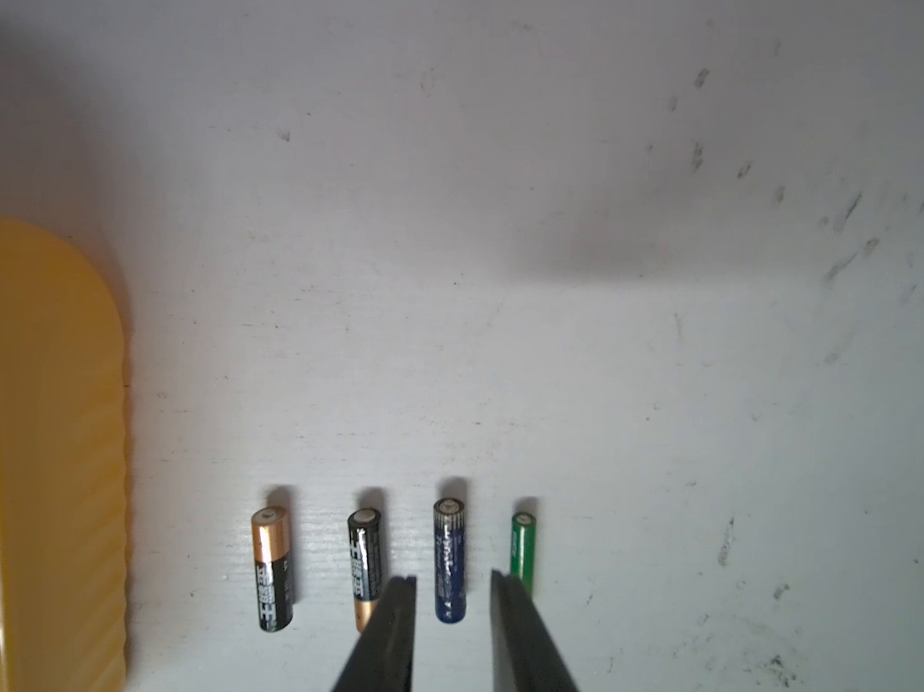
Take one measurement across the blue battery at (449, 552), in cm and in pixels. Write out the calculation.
Physical size ≈ 5.0 cm
Endpoints: (449, 498), (450, 623)
Size in the image = √((450 - 449)² + (623 - 498)²) = 125 px
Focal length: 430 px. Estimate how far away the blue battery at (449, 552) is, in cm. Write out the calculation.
Depth = focal length · physical size / size in the image = 430 · 5.0 / 125 = 17.2 cm
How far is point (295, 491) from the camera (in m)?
0.184
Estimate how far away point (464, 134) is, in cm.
15.7
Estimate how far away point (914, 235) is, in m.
0.158
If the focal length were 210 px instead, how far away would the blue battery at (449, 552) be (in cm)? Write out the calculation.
Depth = focal length · physical size / size in the image = 210 · 5.0 / 125 = 8.4 cm
